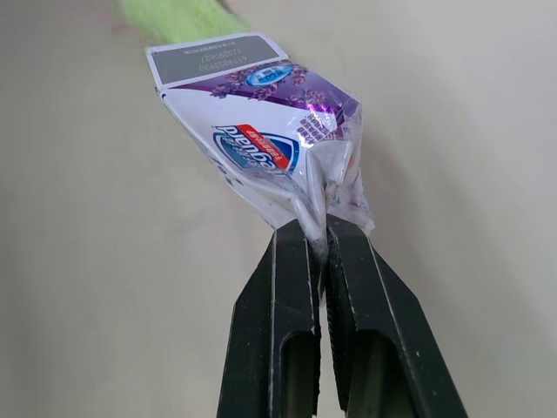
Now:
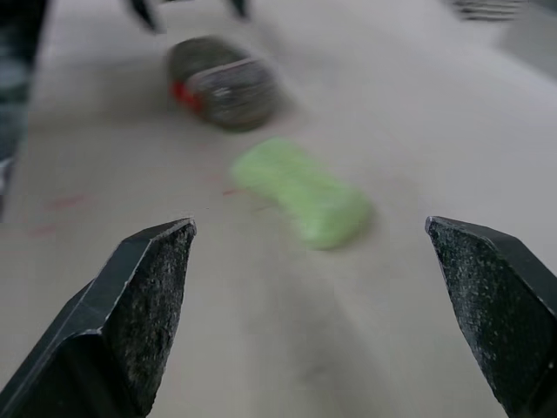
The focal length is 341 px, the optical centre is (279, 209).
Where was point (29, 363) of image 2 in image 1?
on the gripper
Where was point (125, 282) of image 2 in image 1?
on the gripper
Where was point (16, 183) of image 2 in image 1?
out of view
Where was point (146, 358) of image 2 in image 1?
on the gripper
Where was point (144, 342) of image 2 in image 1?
on the gripper
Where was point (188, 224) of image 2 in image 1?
on the gripper
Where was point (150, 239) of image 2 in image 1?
on the gripper
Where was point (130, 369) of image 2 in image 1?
on the gripper
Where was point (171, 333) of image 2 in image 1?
on the gripper
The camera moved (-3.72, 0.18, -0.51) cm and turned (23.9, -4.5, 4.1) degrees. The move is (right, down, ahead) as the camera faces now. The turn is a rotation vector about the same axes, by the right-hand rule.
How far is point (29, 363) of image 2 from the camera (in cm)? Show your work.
Match in image 1: it moves with the camera, so can't triangulate
Depth by eye ~ 5.2 cm
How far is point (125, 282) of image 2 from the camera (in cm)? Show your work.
Match in image 1: it moves with the camera, so can't triangulate
Depth by eye ~ 6.2 cm
